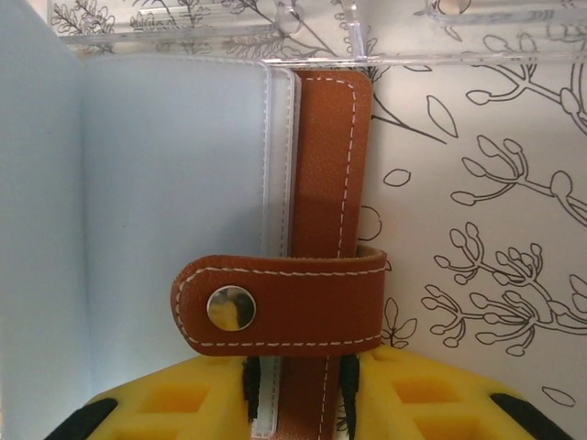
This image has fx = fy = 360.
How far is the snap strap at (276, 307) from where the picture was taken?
0.069 meters
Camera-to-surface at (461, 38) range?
0.080 meters
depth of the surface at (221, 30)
0.096 meters
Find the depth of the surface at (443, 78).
0.082 meters
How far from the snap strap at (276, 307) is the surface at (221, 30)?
0.075 meters
